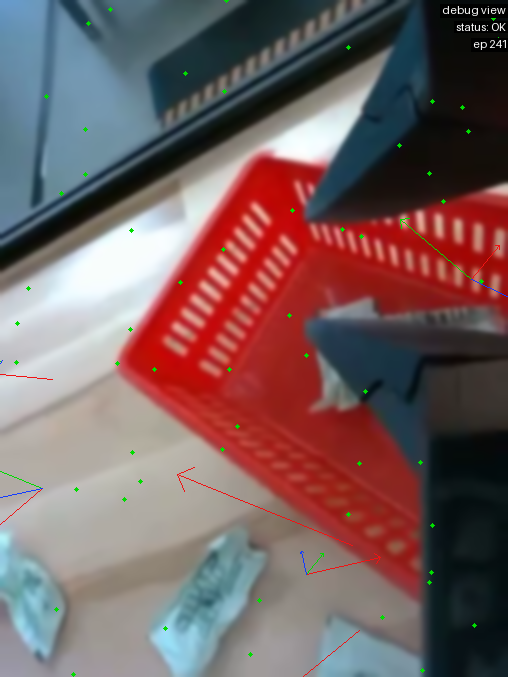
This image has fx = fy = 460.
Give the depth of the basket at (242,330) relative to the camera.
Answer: 22.0 centimeters.
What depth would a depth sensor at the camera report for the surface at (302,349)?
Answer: 21.1 centimeters.
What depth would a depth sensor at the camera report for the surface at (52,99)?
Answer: 225.8 centimeters.
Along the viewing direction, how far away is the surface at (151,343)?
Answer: 18.8 centimeters.
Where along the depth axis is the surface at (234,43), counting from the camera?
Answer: 177.2 centimeters.
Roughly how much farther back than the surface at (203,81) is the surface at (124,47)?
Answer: 37.1 centimeters.
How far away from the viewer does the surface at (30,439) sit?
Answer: 27.1 centimeters.
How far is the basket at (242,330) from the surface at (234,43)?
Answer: 196.1 centimeters.
